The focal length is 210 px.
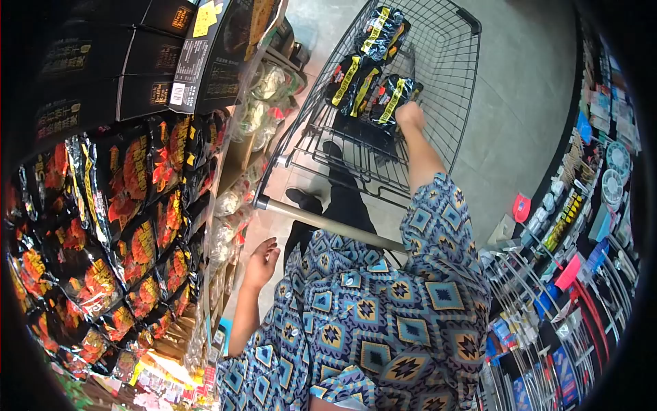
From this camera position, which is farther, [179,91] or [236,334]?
[236,334]

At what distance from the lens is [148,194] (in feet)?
1.03

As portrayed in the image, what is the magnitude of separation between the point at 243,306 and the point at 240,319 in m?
0.04

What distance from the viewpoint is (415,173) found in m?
0.42

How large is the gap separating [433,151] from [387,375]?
1.436 feet

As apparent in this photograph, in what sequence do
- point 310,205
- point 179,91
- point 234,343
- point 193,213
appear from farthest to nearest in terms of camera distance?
point 310,205 → point 193,213 → point 234,343 → point 179,91

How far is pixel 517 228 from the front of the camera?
1504 mm

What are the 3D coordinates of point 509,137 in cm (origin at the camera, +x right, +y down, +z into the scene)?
(146.7, -54.3, 113.7)

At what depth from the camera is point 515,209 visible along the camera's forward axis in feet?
4.48

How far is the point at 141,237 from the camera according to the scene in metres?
0.32

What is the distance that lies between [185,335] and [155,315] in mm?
204

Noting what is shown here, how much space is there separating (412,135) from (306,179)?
0.99 meters

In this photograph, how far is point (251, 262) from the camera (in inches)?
19.31

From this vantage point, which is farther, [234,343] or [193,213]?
[193,213]

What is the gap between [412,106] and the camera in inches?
19.98

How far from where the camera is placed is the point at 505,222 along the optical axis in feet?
4.91

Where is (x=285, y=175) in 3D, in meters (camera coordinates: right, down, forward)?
(-0.274, -0.201, 1.391)

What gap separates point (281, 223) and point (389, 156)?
1184mm

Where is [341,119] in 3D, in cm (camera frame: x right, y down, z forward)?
(5.1, -27.7, 64.0)

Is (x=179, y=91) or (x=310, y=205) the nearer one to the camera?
(x=179, y=91)

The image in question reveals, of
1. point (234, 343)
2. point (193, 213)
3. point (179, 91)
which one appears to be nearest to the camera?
point (179, 91)

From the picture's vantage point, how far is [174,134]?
32.4 cm

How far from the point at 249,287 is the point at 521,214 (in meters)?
2.28
